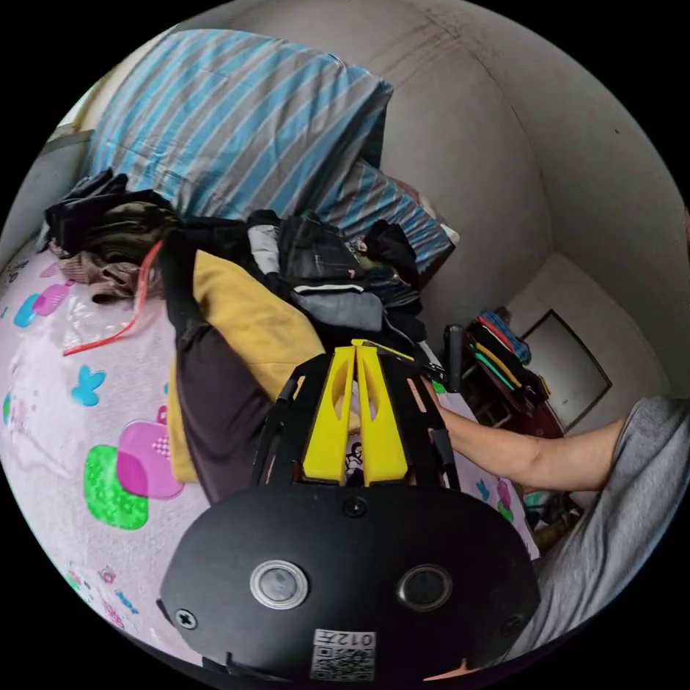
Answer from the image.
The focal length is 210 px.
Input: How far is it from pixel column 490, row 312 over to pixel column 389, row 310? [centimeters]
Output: 295.7 centimeters
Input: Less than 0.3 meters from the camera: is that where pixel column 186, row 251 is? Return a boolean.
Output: false
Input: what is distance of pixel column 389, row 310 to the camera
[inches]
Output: 45.6 inches
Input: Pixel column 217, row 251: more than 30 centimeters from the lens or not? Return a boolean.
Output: true
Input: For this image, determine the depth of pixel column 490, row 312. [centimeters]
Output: 301.8 centimeters
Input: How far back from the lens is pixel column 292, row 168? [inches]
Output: 27.7 inches
